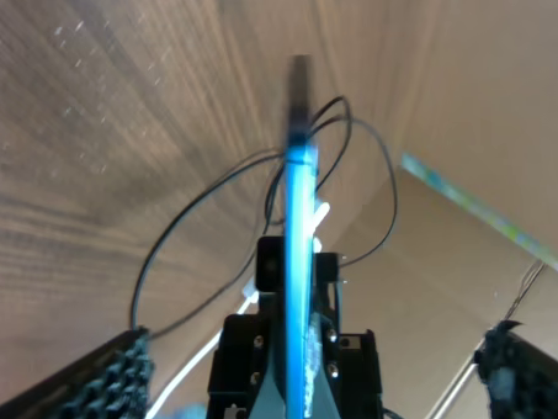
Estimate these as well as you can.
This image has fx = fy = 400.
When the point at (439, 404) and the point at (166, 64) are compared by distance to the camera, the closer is the point at (166, 64).
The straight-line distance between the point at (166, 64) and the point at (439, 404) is 96.3 cm.
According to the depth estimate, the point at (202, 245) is 46.5 cm from the camera.
